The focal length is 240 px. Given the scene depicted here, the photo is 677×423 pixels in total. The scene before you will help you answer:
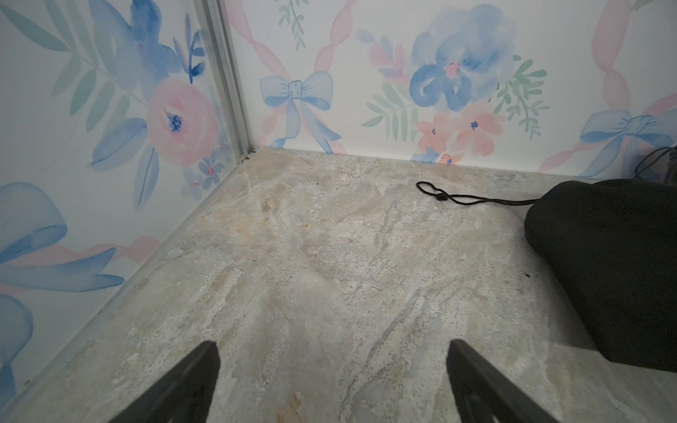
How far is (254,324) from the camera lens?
0.22 m

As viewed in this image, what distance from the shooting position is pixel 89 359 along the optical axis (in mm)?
198

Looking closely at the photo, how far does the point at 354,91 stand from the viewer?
0.43 m

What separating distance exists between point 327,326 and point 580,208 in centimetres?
31.4

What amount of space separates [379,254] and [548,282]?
6.97 inches

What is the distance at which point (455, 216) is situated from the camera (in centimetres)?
32.3

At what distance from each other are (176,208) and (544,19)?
0.61 m

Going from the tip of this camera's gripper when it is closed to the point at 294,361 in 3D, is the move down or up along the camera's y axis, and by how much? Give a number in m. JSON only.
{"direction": "down", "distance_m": 0.062}

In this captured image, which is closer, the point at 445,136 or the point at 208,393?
the point at 208,393

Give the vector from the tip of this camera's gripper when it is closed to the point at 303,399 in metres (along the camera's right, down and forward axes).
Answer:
(-0.023, 0.078, 0.081)

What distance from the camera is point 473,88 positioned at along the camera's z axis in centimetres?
39.6

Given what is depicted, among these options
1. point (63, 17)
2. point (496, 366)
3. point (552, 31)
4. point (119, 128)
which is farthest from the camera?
point (552, 31)

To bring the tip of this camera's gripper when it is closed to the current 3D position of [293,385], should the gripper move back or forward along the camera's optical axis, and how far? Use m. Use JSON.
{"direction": "forward", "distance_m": 0.088}

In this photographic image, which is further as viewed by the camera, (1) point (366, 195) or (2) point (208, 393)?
(1) point (366, 195)

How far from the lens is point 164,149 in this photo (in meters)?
0.36

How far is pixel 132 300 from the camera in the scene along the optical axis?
23.7 centimetres

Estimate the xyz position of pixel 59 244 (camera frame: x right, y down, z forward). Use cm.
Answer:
(-29.2, 2.9, 25.1)

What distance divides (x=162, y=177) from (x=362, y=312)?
1.140ft

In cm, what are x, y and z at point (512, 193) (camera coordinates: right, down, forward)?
(27.4, -3.1, 36.3)

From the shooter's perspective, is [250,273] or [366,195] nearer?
[250,273]

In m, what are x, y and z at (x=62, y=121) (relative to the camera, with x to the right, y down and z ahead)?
(-0.283, -0.092, 0.246)

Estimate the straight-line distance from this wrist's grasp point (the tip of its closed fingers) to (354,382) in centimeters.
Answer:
11.4

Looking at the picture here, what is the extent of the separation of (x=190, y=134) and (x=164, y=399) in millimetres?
427

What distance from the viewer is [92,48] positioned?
265mm

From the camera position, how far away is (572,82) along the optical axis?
367 millimetres

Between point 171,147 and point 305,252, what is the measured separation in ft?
0.90

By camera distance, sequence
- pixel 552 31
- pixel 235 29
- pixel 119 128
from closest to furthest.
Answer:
pixel 119 128 → pixel 552 31 → pixel 235 29
